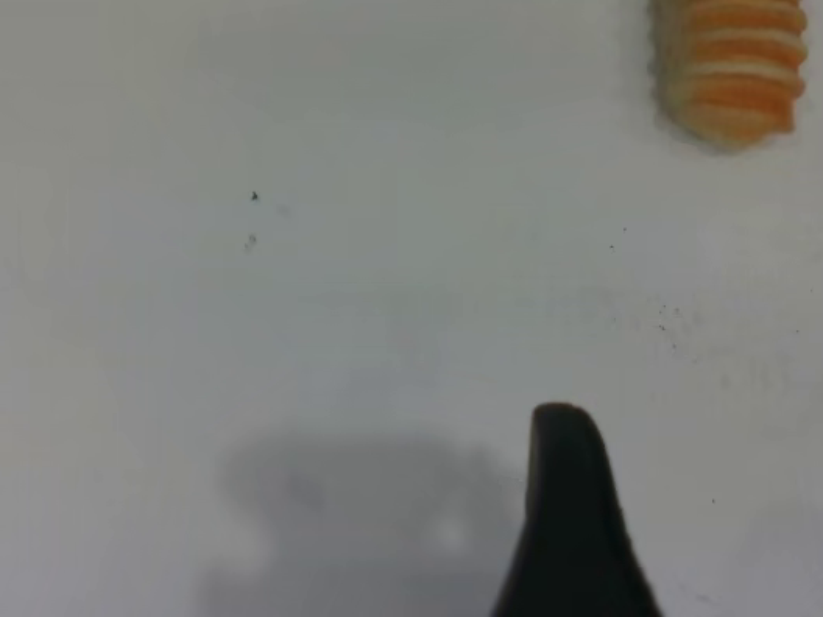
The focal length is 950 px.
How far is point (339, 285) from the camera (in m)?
0.433
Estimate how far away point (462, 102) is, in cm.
45.2
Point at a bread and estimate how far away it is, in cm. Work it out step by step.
Pixel: (730, 3)
Endpoints: (652, 9), (803, 9)
Apparent size = 803 - 652 = 151 px
Real size ≈ 6.8 cm
Depth = focal length * real size / apparent size = 950 * 6.8 / 151 = 42.8 cm
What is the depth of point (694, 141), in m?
0.449
